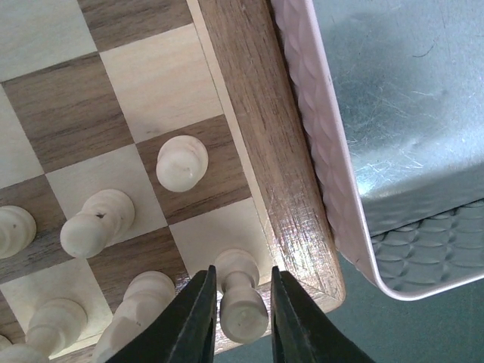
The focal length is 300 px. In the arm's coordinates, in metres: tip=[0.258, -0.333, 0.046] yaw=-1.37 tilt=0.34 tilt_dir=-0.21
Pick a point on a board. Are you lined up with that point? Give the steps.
Board: pixel (107, 79)
Where the gripper would land: (245, 285)
Error right in the image ≈ -0.042 m
Error up in the image ≈ 0.066 m
Image right, in the arm's axes = (cos(yaw), sin(yaw)) = (cos(-1.37), sin(-1.37)) = (0.199, -0.980)
Image up, in the arm's axes = (-sin(yaw), cos(yaw)) = (0.980, 0.199)
Move = error right * image right + error up * image up = -0.042 * (0.199, -0.980) + 0.066 * (0.980, 0.199) = (0.056, 0.054) m
Goal = tip + move = (0.258, -0.333) + (0.056, 0.054) = (0.314, -0.279) m
Length of the move = sqrt(0.056^2 + 0.054^2) = 0.078 m
Lined up (within 0.02 m)? 0.078 >= 0.02, so no
